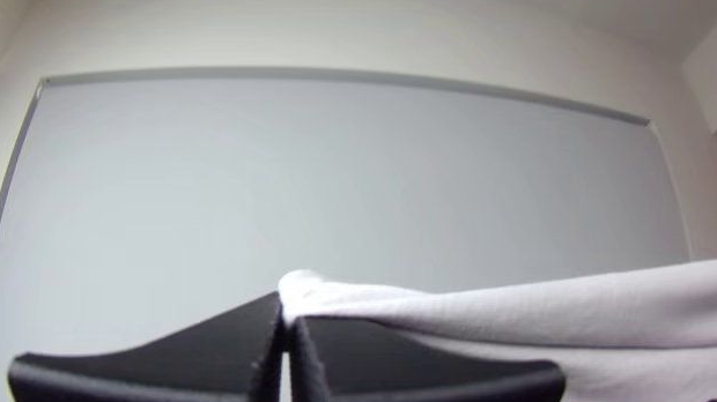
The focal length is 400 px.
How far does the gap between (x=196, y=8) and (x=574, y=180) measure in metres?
1.114

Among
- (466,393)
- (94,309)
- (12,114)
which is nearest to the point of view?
(466,393)

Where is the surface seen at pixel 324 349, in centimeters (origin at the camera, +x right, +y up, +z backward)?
(-0.5, -2.4, -6.1)

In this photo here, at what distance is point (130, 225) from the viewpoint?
0.695 m

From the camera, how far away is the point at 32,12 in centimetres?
90.9

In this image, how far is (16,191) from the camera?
0.670m

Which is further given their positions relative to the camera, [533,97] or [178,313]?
[533,97]

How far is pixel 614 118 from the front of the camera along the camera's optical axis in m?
1.053

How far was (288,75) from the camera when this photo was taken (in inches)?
35.53

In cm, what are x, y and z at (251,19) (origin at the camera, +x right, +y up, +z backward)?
(-27.2, 49.2, -96.8)

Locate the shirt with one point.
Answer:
(682, 311)

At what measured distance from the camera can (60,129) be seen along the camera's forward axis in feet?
2.462

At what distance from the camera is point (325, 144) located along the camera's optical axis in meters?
0.838

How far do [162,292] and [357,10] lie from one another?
879 mm

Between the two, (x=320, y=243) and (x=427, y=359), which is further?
(x=320, y=243)

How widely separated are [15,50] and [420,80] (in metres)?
1.217

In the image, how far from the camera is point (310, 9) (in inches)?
39.88

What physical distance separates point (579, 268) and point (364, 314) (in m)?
0.904
